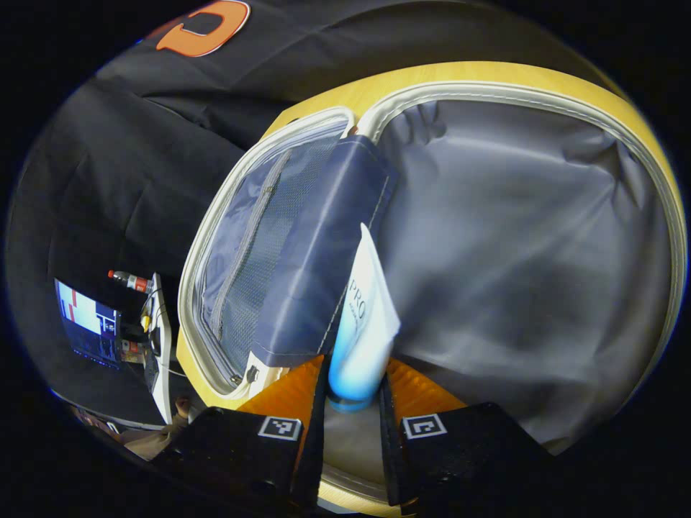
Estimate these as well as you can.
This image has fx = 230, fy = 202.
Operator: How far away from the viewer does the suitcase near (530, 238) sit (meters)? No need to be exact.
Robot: 0.10 meters
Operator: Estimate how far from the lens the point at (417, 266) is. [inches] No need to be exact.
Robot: 6 inches
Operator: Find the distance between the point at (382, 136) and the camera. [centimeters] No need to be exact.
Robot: 13 centimeters
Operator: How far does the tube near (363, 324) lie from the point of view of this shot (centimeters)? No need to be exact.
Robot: 9 centimeters
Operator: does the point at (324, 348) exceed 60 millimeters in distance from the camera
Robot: yes
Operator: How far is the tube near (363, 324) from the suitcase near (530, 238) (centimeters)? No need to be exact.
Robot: 11 centimeters
